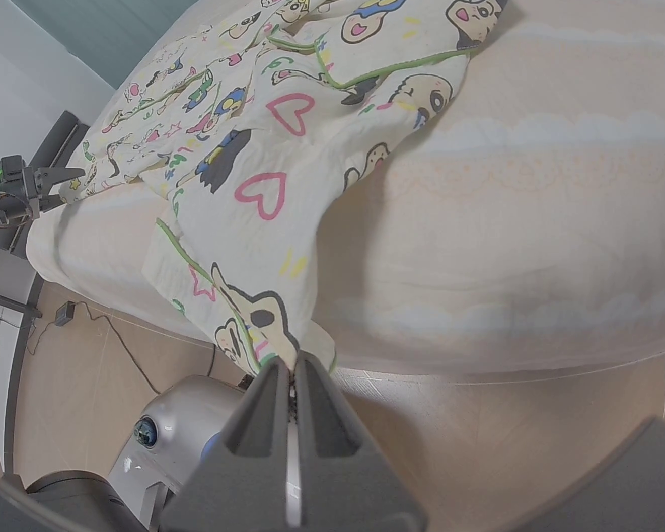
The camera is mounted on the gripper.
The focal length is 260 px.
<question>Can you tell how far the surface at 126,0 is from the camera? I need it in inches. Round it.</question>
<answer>Close to 31 in.</answer>
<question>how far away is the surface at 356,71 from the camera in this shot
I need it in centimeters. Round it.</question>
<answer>Looks like 11 cm.</answer>
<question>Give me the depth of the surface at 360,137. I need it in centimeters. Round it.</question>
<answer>Estimated at 9 cm.</answer>
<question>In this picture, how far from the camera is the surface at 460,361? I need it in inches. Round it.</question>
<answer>I'd estimate 5 in.</answer>
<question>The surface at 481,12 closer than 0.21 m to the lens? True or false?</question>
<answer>True</answer>
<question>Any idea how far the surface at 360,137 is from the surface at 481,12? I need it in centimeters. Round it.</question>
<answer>Approximately 11 cm.</answer>
